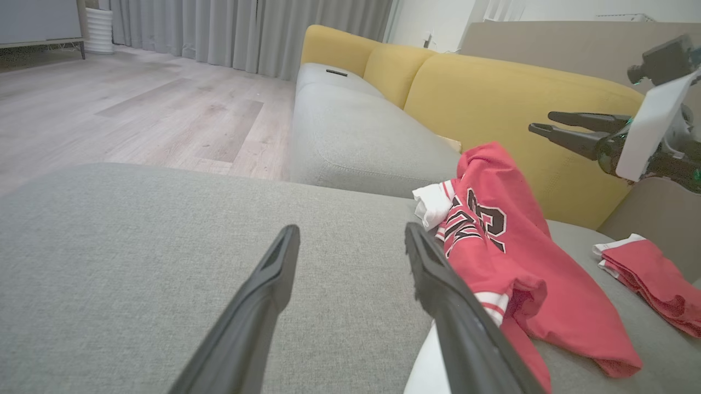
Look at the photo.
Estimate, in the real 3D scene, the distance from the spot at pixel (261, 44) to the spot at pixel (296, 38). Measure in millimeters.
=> It comes to 418 mm.
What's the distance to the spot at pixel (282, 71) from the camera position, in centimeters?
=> The camera is 334.3 cm from the spot at pixel (282, 71).
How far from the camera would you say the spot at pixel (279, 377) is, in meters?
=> 0.173 m from the camera.
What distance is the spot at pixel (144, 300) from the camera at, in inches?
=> That's 7.6 in.
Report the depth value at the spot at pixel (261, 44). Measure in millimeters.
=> Approximately 3155 mm.
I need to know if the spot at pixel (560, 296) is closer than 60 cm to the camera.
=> Yes.
